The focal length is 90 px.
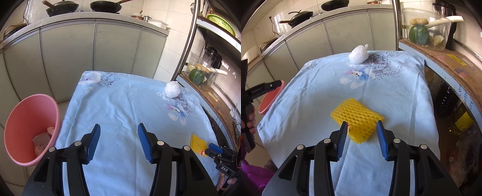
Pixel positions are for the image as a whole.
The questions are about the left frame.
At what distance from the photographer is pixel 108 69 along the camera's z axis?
78.5 centimetres

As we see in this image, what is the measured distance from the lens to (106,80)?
31.5cm

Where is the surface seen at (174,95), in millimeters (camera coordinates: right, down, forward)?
(197, -24, 290)

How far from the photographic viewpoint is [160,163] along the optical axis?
0.052m

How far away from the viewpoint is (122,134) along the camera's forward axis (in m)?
0.193

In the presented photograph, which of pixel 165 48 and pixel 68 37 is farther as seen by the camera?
pixel 165 48

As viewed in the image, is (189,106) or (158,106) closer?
(158,106)

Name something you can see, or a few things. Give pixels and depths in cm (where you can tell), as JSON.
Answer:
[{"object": "white bag", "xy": [172, 89], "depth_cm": 28.4}, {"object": "pink bin", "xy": [27, 120]}]

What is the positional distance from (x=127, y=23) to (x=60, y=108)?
0.937m

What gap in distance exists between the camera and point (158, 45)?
0.803 meters

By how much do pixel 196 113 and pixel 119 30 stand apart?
2.392ft

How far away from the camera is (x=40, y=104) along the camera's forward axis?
0.752 ft

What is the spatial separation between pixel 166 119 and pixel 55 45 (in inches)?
29.25

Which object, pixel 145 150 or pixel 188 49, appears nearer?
pixel 145 150

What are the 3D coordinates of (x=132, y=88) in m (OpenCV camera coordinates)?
(0.042, -0.046, 0.312)

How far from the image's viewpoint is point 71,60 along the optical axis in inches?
22.54

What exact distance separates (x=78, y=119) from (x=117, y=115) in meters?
0.094

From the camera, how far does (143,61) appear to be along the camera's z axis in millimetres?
884
